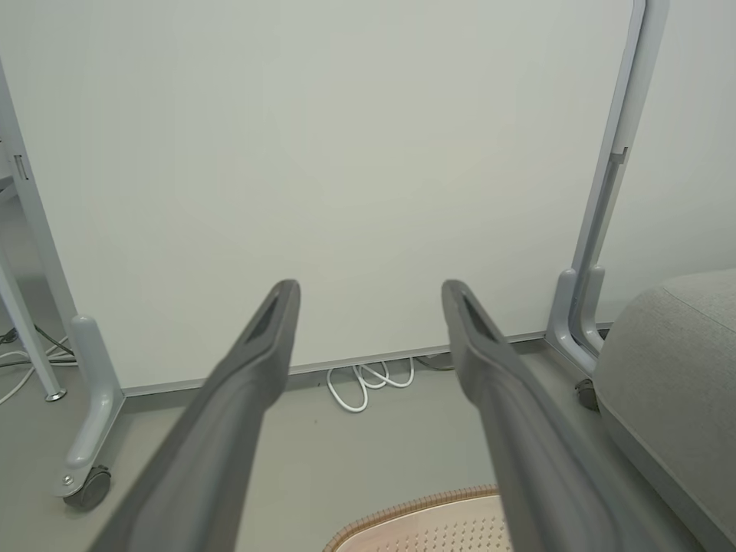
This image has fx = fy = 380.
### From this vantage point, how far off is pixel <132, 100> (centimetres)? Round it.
52 centimeters

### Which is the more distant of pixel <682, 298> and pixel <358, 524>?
Pixel <682, 298>

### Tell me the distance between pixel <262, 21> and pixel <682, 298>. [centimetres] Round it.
71 centimeters

